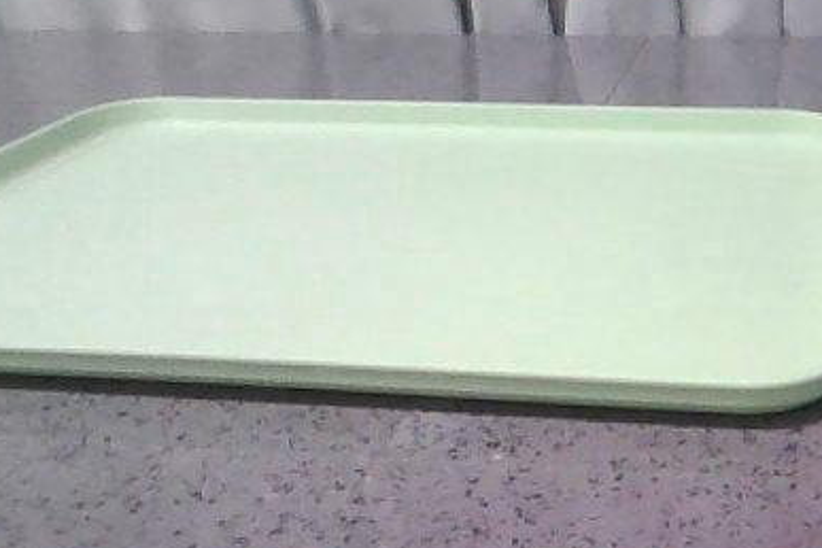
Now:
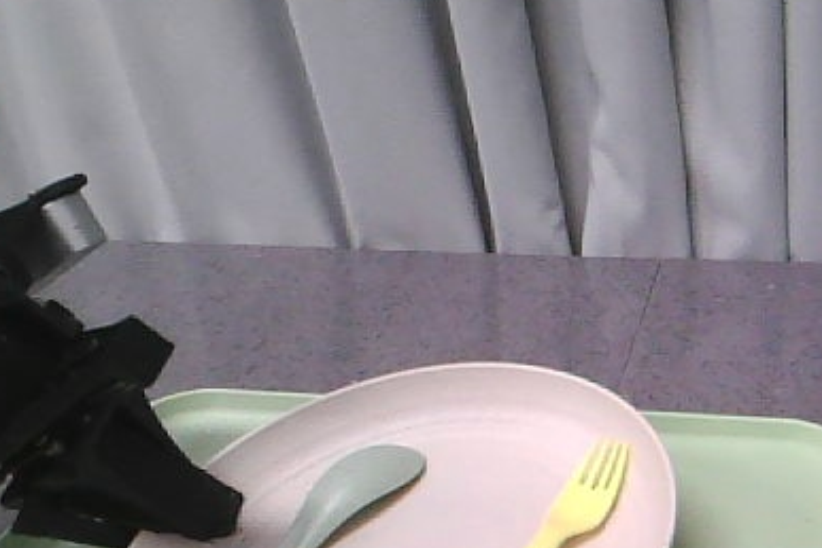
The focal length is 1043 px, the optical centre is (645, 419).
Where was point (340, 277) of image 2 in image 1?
[310, 53]
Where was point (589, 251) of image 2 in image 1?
[572, 29]
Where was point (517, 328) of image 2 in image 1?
[494, 79]
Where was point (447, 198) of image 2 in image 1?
out of view
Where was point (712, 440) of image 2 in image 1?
[699, 138]
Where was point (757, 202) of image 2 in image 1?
out of view
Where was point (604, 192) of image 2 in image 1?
out of view
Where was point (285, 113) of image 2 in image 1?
out of view
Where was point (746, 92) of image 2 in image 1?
out of view
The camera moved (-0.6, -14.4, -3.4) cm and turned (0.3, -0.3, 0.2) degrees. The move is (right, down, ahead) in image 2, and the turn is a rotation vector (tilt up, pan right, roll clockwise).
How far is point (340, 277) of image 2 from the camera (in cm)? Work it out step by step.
In image 1: (310, 53)
Lens distortion: small
Corrected for the turn = (310, 53) rotated by (-0.3, 0.3, -0.2) degrees = (315, 61)
Disparity in y = 61 - 277 = -216 px
Pixels from centre = 61 - 419 = -358 px
Depth = (focal length × move down - pixels from centre × move ahead) / disparity = (1043 × (-14.4) - (-358) × (-3.4)) / (-216) = (-15019.2 - 1217.2) / (-216) = -16236.4 / (-216) = 75.2 cm
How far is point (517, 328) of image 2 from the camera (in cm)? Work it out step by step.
In image 1: (494, 79)
Lens distortion: small
Corrected for the turn = (494, 79) rotated by (-0.3, 0.3, -0.2) degrees = (499, 86)
Disparity in y = 86 - 328 = -242 px
Pixels from centre = 86 - 419 = -333 px
Depth = (focal length × move down - pixels from centre × move ahead) / disparity = (1043 × (-14.4) - (-333) × (-3.4)) / (-242) = (-15019.2 - 1132.2) / (-242) = -16151.4 / (-242) = 66.7 cm
